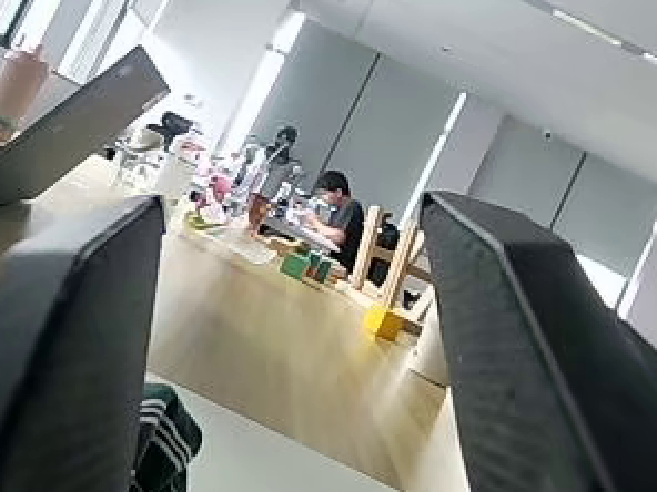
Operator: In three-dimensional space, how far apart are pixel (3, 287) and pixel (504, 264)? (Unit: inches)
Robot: 2.0 inches
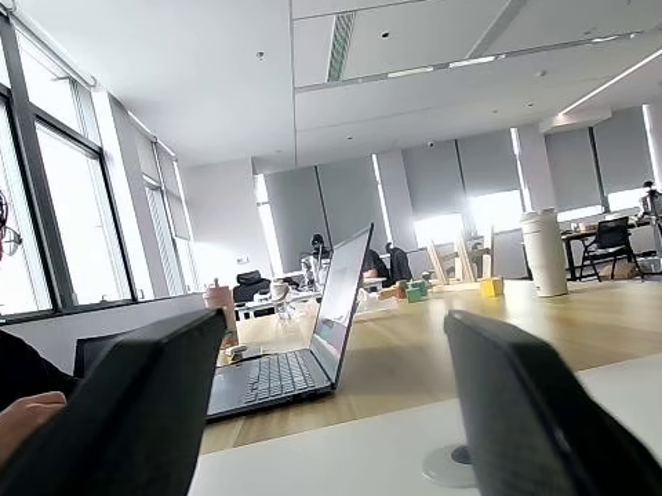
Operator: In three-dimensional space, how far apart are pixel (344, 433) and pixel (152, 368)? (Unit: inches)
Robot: 12.7 inches
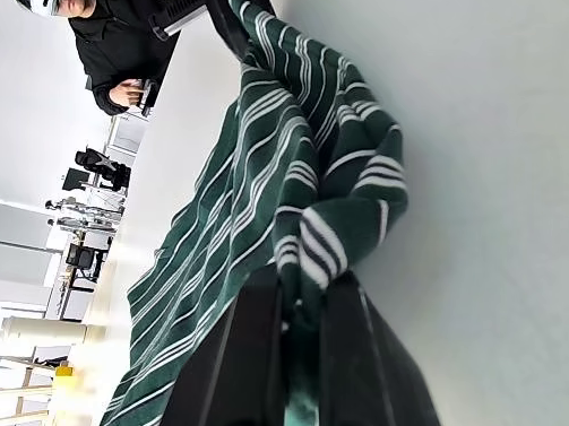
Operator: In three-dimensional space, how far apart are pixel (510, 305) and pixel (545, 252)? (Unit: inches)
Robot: 0.6 inches
